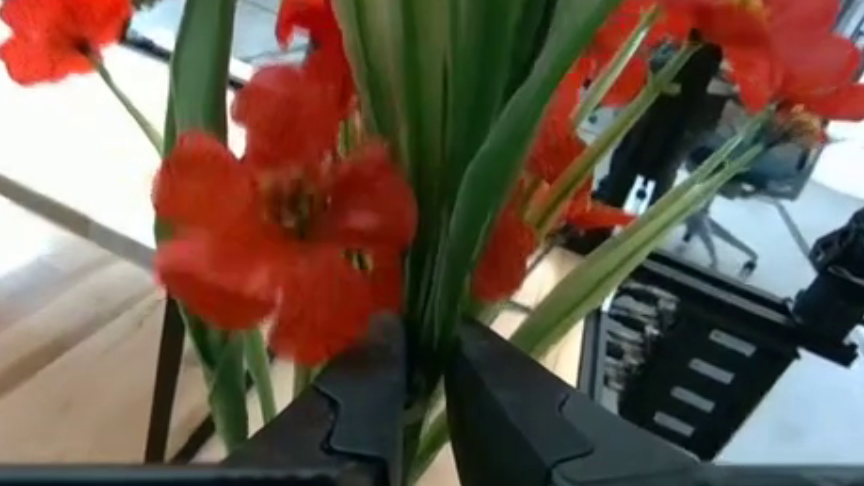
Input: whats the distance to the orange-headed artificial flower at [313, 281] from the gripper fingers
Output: About 3.2 centimetres
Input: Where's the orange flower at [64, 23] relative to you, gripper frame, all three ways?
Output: 8.6 centimetres to the left / 5.4 centimetres up / 6.0 centimetres forward
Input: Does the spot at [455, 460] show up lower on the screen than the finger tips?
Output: Yes
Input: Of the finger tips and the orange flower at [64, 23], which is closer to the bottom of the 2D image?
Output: The finger tips
